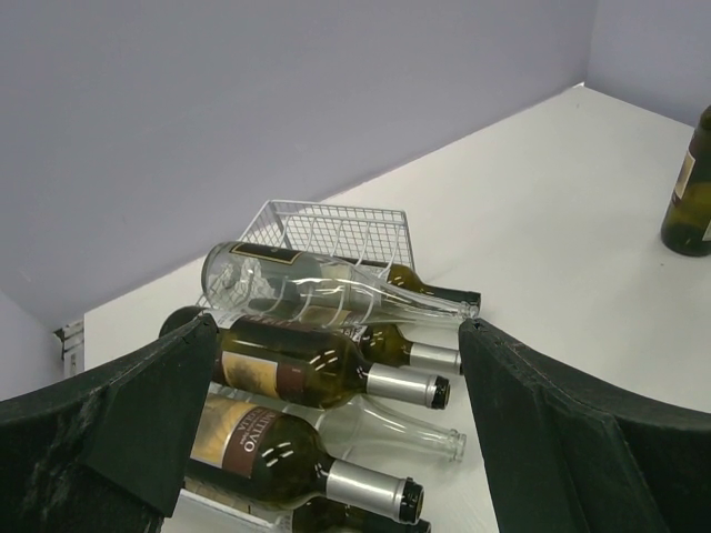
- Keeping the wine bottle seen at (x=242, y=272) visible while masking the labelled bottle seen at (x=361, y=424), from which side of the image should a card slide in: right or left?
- right
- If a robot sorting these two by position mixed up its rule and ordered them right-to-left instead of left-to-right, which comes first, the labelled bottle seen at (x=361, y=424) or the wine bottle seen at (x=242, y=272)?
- the labelled bottle
